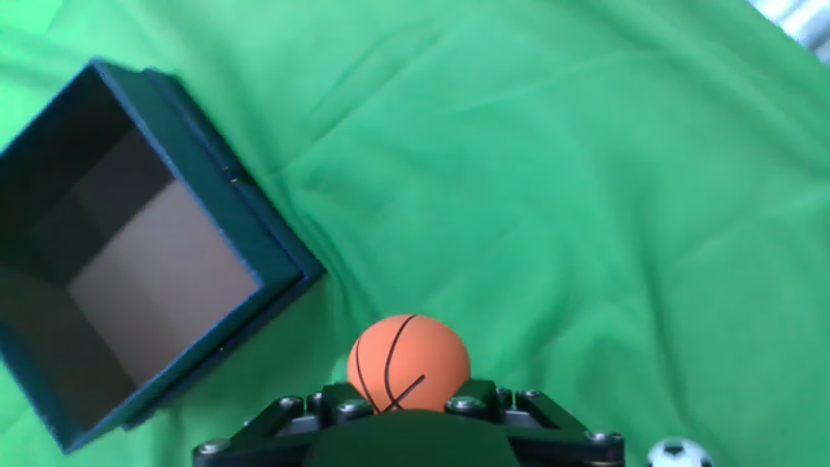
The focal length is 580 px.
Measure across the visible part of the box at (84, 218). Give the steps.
Real span ≈ 16.2 cm
Endpoints: (20, 135), (203, 372)
Span in the image = √((203 − 20)² + (372 − 135)²) = 299 px
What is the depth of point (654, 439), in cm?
32.7
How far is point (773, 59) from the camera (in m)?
0.302
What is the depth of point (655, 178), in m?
0.318
